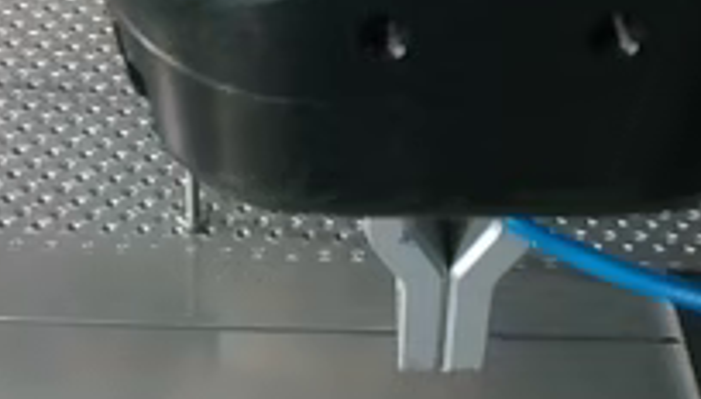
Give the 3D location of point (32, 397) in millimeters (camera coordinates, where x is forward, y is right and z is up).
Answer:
(544, -167, -104)

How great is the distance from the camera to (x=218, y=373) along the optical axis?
0.57 metres

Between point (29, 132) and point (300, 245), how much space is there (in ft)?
0.63

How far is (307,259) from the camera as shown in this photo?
2.055 feet

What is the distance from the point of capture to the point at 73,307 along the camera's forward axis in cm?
58.5

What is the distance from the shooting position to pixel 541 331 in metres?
0.61

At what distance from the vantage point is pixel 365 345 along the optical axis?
0.59 meters

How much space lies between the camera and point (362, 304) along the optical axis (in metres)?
0.61

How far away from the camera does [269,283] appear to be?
611mm

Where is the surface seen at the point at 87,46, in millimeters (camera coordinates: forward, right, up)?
(734, -181, 105)

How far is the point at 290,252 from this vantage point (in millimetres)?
628

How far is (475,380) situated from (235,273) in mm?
154

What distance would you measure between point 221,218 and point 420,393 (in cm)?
16.8

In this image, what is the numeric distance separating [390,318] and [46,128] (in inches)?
10.06

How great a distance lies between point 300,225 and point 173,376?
13.3 centimetres

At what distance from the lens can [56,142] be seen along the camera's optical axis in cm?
67.0

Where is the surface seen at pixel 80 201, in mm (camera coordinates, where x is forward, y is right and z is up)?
(639, -164, -1)

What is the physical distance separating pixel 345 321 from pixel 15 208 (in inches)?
8.27
